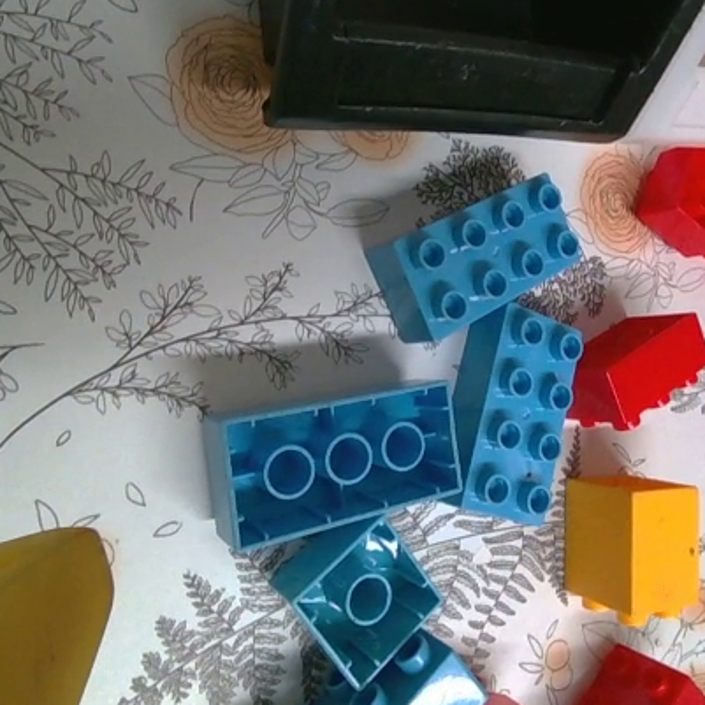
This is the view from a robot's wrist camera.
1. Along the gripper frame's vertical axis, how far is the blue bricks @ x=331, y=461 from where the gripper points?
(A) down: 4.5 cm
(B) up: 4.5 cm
(A) down: 4.5 cm
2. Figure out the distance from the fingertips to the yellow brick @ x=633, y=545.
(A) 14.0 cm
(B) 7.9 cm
(A) 14.0 cm
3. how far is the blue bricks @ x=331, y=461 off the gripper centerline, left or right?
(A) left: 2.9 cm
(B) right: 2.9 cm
(A) left: 2.9 cm
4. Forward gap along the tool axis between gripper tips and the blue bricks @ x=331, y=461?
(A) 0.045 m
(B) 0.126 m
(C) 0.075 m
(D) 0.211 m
(C) 0.075 m
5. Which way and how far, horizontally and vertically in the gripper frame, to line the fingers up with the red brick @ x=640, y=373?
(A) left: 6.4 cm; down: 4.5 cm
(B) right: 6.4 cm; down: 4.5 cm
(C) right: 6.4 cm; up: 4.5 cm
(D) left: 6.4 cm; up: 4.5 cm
(B) right: 6.4 cm; down: 4.5 cm
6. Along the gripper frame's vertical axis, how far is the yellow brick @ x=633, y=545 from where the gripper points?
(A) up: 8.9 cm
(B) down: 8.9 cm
(B) down: 8.9 cm
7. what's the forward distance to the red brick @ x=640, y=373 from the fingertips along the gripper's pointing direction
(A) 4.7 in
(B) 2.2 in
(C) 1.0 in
(A) 4.7 in
